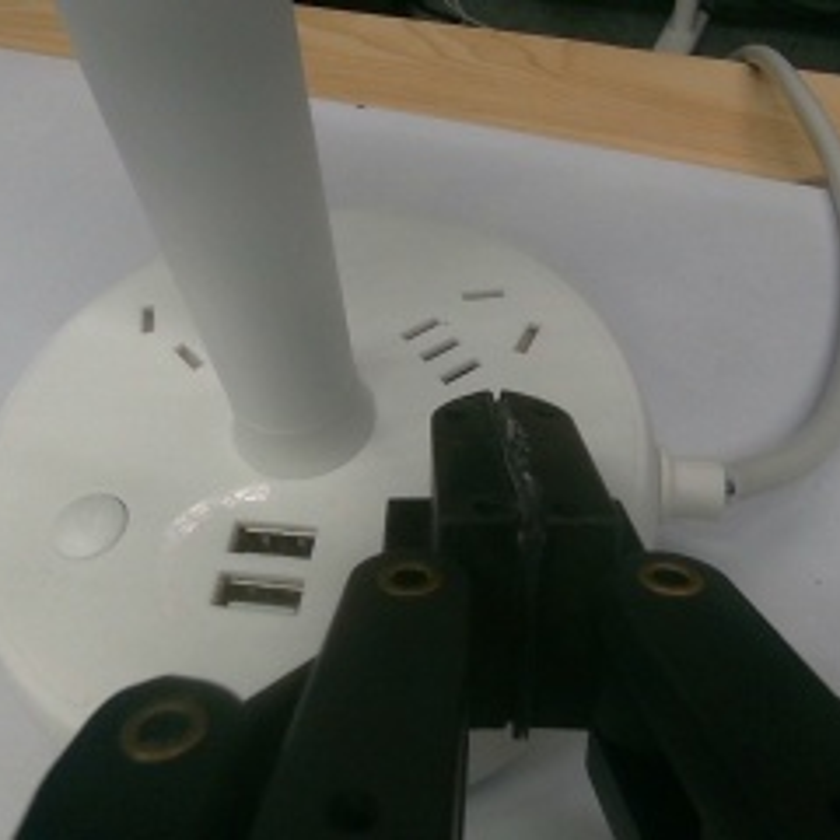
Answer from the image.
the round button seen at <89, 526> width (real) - 0.012 m
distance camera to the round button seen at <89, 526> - 0.121 m
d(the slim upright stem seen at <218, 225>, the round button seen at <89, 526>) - 0.060 m
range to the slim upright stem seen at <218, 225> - 0.087 m
